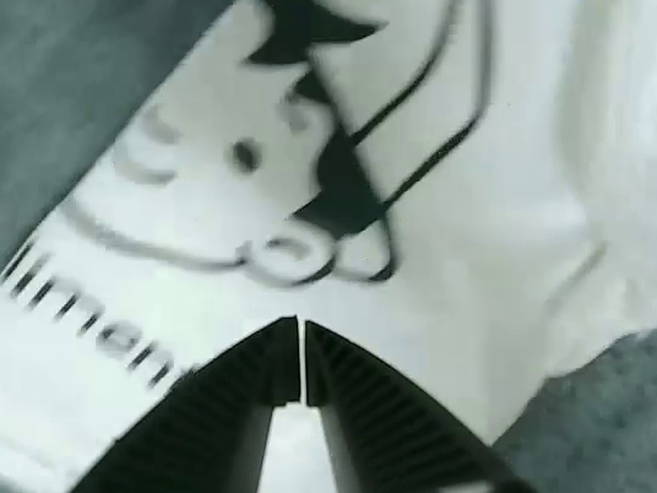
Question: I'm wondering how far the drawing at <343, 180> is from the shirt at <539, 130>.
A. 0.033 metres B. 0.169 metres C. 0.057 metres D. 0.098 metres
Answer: C. 0.057 metres

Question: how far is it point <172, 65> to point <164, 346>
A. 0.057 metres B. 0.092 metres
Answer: B. 0.092 metres

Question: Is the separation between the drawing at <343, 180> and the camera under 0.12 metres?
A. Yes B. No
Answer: B. No

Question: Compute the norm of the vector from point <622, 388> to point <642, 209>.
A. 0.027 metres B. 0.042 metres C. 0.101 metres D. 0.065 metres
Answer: D. 0.065 metres

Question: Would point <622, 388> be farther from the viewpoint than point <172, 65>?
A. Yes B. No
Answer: A. Yes

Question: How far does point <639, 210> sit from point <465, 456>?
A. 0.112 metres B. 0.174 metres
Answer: A. 0.112 metres

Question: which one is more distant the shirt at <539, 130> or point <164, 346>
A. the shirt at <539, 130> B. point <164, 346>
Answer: B. point <164, 346>

